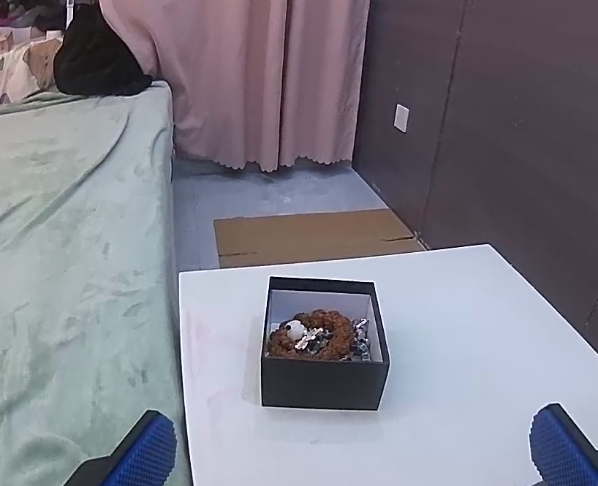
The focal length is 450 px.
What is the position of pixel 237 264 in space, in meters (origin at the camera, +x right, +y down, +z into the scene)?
(-0.193, 0.067, 1.389)

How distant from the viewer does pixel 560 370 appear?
41.0 cm

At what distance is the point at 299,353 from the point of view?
404mm

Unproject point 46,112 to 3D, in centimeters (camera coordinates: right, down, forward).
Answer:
(-86.4, -45.3, 130.7)

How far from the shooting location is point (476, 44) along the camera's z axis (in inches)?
44.29

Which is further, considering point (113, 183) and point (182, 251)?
point (182, 251)

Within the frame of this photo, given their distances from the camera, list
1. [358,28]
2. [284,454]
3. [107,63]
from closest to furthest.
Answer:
[284,454]
[107,63]
[358,28]

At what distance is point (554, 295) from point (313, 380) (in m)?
0.811

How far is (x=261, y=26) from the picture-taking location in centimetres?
163.0

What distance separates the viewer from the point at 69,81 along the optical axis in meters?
1.420

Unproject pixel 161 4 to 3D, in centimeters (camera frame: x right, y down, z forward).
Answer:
(-54.0, -90.3, 147.0)

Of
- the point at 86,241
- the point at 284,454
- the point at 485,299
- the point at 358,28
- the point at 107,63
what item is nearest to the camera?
the point at 284,454

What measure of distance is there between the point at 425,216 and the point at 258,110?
81.8 cm

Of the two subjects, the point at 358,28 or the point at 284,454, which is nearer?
the point at 284,454

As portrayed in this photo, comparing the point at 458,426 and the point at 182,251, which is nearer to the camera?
the point at 458,426

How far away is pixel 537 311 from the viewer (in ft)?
1.638

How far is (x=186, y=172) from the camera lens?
6.514 ft

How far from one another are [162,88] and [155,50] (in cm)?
17.7

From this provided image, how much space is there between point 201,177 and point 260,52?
61.7 centimetres

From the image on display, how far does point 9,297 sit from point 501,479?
577 millimetres

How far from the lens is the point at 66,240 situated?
60.5 centimetres

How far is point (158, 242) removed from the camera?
63.0cm

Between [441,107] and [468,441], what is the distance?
121.9cm
